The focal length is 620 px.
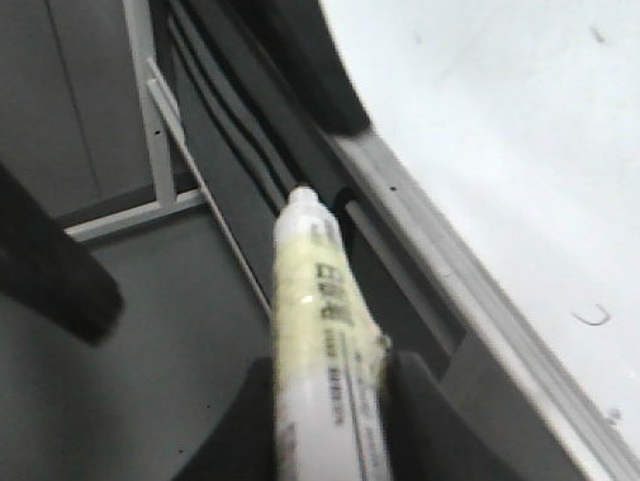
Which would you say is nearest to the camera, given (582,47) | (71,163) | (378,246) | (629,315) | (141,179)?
(629,315)

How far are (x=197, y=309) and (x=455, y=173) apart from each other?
1.068 meters

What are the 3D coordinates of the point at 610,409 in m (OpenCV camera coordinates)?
(0.108, 0.063, 0.230)

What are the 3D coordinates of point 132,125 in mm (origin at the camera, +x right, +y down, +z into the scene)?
(-324, -199, 1084)

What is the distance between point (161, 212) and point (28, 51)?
1.510 feet

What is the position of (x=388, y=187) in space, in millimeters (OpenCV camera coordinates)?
(34, -26, 304)

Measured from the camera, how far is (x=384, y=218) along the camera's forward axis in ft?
1.029

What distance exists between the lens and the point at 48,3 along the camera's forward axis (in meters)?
0.850

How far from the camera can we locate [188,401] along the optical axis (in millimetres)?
1184

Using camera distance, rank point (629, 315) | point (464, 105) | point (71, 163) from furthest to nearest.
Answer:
1. point (71, 163)
2. point (464, 105)
3. point (629, 315)

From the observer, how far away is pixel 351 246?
49.5 centimetres

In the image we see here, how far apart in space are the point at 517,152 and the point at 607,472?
0.133 metres

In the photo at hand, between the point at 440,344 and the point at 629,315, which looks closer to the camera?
the point at 629,315

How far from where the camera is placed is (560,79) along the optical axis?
27.0 cm

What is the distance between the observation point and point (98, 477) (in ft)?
3.571

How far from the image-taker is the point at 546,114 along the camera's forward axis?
10.61 inches

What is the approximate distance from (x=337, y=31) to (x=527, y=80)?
11.9cm

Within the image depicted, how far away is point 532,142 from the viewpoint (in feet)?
0.886

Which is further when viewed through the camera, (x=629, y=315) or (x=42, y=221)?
(x=629, y=315)

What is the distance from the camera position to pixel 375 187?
30.7 cm

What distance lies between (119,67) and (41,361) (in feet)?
1.976

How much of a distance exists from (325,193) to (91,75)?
0.637 meters

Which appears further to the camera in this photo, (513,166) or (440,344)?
(440,344)
